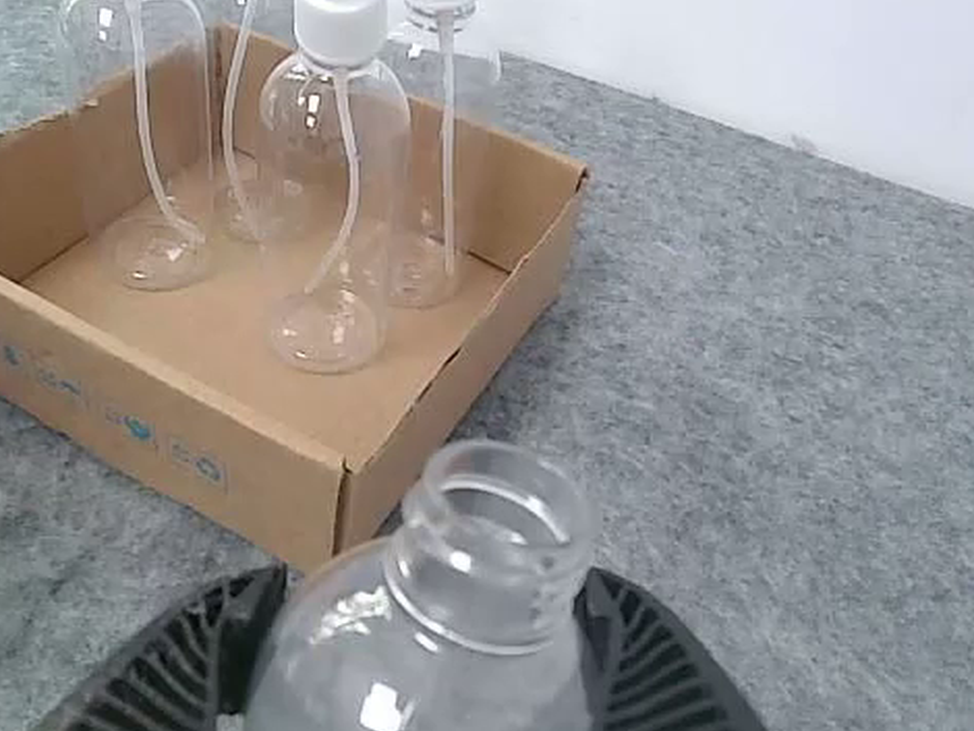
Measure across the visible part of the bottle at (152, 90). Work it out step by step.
Actual size ≈ 4.1 cm
Edge pixels: (68, 98), (207, 86)
Apparent size = √((207 − 68)² + (98 − 86)²) = 140 px
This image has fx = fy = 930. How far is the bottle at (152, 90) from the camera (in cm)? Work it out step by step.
Depth = focal length × actual size / apparent size = 930 × 4.1 / 140 = 27.2 cm
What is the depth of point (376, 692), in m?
0.11
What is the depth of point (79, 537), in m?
0.26
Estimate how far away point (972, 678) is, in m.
0.26
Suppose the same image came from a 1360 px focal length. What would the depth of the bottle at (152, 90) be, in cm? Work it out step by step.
Depth = focal length × actual size / apparent size = 1360 × 4.1 / 140 = 39.8 cm
